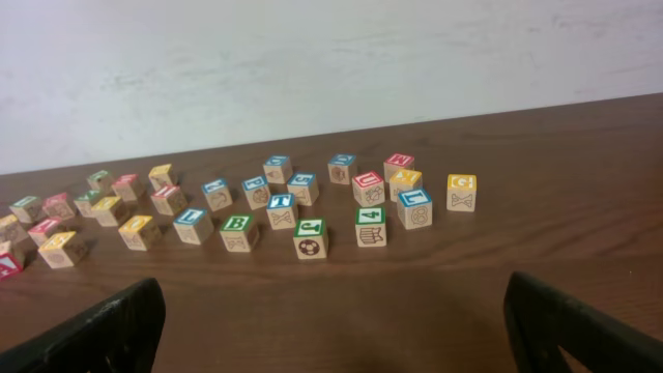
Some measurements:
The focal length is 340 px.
How distant is the white wall at <310, 62> from point <206, 233> in mm? Format: JSON -> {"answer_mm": 324}
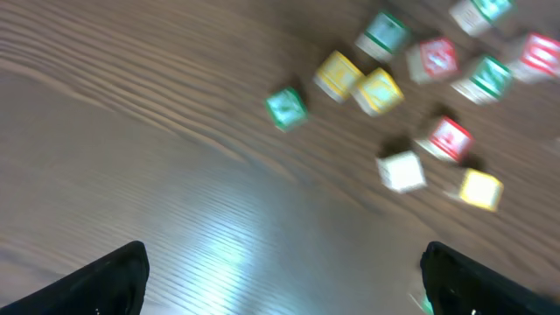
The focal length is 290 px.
How distant is the green cube at <286, 108> from point <410, 69> in mm? Format: JSON -> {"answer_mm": 141}
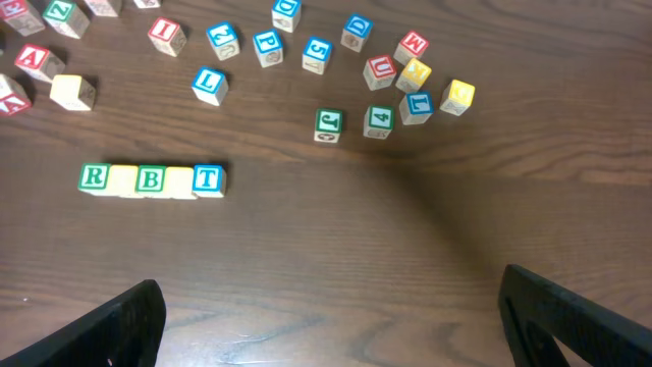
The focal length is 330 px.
How distant is point <479, 92> from the plain yellow-faced cube at <121, 180> in mm? Format: JSON -> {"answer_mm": 467}
